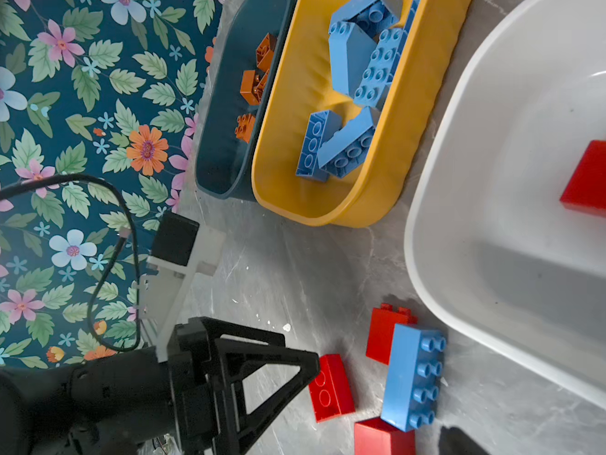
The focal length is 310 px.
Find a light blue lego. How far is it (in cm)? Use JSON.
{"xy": [417, 346], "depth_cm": 20.6}
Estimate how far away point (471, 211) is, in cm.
19.6
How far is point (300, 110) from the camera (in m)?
0.338
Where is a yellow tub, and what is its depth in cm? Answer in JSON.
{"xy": [353, 200], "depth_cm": 22.1}
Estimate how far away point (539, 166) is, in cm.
19.0
